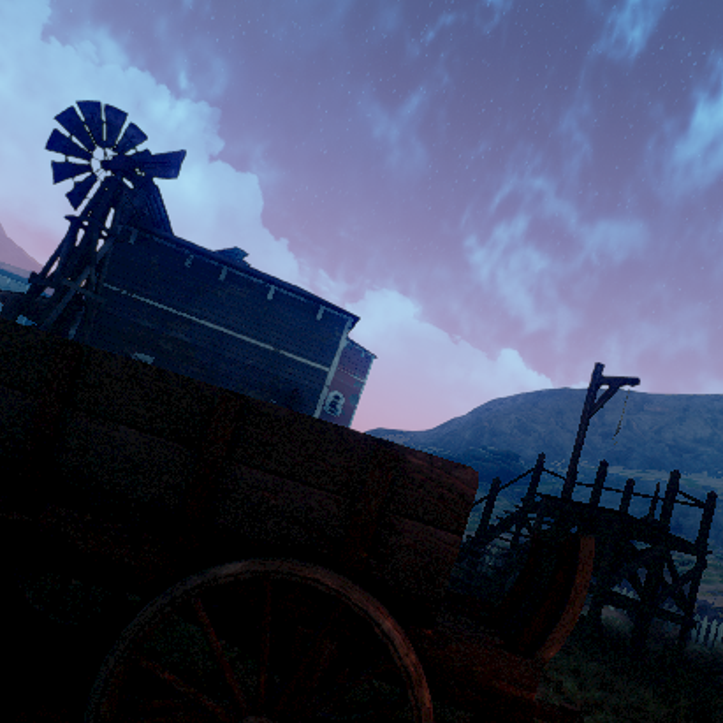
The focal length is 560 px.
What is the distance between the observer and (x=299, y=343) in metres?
20.1

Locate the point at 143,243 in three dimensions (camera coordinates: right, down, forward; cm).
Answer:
(-698, -367, 1964)

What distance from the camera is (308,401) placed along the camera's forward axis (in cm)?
1986

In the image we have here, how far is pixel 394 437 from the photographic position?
7700cm

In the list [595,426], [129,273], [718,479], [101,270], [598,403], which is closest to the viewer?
[598,403]

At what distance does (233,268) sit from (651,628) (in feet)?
54.5

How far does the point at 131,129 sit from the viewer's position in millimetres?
15637

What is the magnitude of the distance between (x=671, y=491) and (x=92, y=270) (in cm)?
1347

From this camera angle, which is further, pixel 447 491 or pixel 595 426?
pixel 595 426

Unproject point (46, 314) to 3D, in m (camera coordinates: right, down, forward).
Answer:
(-6.79, -0.93, 13.26)

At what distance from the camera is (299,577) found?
74.1 inches

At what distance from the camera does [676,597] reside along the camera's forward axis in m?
10.6

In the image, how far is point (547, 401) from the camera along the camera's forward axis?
76.3 metres

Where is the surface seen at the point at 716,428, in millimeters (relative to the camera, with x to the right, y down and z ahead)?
(43937, 8390, 64892)

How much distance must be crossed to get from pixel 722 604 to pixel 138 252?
87.7 ft

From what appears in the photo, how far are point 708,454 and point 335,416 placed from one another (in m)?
48.0

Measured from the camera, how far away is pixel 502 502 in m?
48.5

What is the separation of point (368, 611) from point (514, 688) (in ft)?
2.04

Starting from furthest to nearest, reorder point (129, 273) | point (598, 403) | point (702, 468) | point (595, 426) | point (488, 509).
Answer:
point (595, 426) → point (702, 468) → point (129, 273) → point (488, 509) → point (598, 403)

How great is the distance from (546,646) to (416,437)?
76734 mm

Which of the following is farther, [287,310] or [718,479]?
[718,479]

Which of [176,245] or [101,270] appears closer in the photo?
[101,270]

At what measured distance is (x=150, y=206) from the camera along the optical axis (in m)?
21.4
